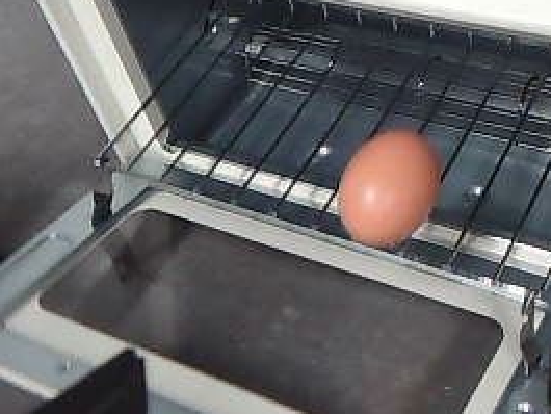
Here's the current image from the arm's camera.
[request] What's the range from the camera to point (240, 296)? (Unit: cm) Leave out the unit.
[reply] 53.6
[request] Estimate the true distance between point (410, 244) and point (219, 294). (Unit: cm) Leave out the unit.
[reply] 11.9
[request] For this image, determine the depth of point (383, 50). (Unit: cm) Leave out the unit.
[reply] 58.9
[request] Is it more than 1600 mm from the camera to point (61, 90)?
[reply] No.
